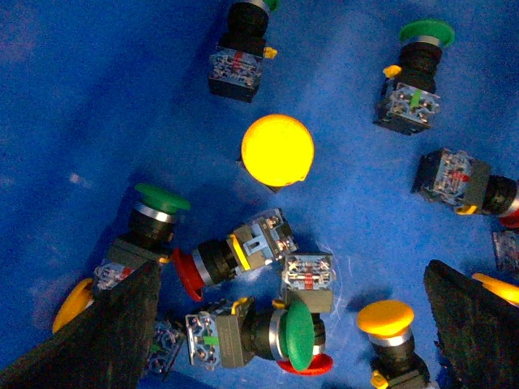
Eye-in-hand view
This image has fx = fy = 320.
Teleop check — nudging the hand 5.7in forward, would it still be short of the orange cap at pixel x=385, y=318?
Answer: no
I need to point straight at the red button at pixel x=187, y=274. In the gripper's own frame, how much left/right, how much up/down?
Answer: left: 2.0in, down: 2.5in
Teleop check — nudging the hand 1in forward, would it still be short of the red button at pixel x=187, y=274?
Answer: yes
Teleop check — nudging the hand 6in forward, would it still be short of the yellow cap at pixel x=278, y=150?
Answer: no
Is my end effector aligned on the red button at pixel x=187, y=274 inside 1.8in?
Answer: no
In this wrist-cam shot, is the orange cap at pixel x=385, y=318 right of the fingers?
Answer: yes
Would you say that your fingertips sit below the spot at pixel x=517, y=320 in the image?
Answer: no
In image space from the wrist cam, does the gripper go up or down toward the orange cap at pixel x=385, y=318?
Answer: down
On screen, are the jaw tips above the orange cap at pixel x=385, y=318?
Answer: yes
